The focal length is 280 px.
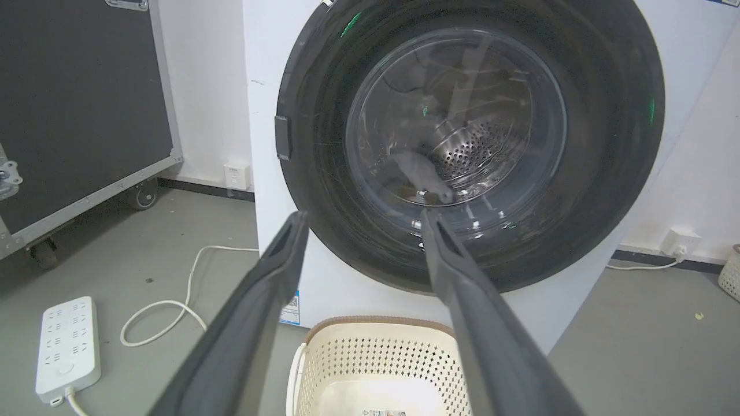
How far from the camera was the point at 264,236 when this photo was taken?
523mm

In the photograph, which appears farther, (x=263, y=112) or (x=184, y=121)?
(x=184, y=121)

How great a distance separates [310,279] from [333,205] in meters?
0.19

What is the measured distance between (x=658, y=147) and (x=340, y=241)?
44.2 centimetres

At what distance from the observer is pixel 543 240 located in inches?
16.45

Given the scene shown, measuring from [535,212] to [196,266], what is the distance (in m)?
0.87

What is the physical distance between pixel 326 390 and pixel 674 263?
1304 millimetres

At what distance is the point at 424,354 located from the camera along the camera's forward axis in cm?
55.4

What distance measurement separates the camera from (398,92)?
16.51 inches

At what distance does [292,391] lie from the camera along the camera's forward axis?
392 mm

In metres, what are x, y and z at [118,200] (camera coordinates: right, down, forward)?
(-0.965, -0.006, 1.062)

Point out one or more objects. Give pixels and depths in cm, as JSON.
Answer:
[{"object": "washing machine door", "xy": [467, 132], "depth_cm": 44.4}]

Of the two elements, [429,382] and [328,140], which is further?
[429,382]

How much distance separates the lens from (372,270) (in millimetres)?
486

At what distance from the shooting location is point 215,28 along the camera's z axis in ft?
2.96

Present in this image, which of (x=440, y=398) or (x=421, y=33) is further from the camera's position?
(x=440, y=398)

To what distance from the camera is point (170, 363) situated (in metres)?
0.57

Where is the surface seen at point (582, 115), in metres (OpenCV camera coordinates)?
(0.275, -0.111, 0.352)
